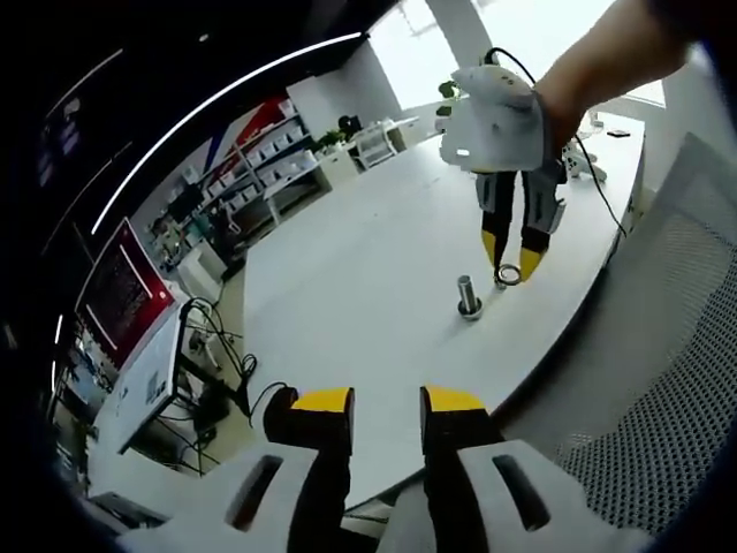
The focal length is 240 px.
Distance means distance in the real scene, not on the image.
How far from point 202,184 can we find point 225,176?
658mm

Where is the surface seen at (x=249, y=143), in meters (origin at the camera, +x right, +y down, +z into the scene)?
(-2.968, -3.011, 4.167)

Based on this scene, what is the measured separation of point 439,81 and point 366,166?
176.8cm

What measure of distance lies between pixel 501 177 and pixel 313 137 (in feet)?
18.301

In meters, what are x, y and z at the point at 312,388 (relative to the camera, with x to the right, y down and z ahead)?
(-0.112, 0.172, 0.346)

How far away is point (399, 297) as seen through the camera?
0.420 meters

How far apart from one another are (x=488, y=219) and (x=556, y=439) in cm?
25.2

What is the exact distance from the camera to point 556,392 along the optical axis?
20.6 cm

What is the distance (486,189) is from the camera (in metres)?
0.216

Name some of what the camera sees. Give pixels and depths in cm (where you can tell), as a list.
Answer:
- steel washer [507,277]
- short threaded metal stud [469,297]: 30.4 cm
- white table [369,242]: 61.1 cm
- red-lit screen [121,294]

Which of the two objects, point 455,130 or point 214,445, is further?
point 214,445

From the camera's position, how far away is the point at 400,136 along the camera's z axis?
3008 mm

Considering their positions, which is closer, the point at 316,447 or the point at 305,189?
the point at 316,447

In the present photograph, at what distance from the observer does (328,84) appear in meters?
4.167

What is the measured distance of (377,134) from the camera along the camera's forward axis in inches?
111.39

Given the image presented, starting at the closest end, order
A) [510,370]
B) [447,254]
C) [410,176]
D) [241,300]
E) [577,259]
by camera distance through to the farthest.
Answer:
1. [510,370]
2. [577,259]
3. [447,254]
4. [410,176]
5. [241,300]

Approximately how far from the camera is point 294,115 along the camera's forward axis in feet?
13.915

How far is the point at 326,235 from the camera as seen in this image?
0.762m
